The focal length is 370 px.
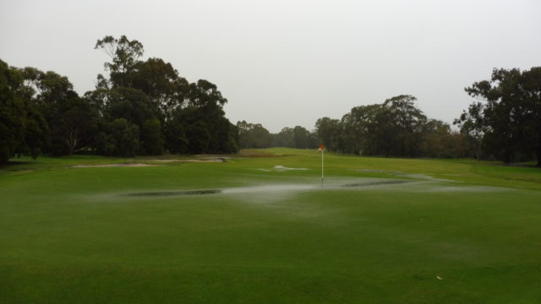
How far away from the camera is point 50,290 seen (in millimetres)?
5934

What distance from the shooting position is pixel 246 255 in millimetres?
8031

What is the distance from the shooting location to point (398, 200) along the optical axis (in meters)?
17.6

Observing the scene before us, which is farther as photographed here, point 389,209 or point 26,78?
point 26,78

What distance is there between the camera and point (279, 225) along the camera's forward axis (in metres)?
11.6

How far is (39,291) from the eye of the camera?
19.4 ft

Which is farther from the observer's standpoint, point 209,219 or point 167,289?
point 209,219

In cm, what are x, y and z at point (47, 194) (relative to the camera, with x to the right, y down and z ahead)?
(-1134, 217, 1892)

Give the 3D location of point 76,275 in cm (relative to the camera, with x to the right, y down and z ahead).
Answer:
(-341, 218, 654)

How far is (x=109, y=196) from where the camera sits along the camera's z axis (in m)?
19.2

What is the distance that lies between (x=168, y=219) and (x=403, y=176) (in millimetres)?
27912

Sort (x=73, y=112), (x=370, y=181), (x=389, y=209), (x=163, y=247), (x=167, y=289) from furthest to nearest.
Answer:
(x=73, y=112), (x=370, y=181), (x=389, y=209), (x=163, y=247), (x=167, y=289)

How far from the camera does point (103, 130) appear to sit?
211ft

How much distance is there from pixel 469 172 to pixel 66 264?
4393 centimetres

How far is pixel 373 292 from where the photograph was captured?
19.9ft

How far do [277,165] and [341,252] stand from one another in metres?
41.7

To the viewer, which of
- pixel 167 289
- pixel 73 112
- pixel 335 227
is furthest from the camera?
pixel 73 112

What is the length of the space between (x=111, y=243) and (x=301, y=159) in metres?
60.9

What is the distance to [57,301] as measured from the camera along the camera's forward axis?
5.57 metres

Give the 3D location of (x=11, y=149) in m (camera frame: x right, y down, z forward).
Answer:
(-25.42, -0.21, 36.47)

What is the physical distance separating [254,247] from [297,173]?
27484mm

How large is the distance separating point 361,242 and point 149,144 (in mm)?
68018
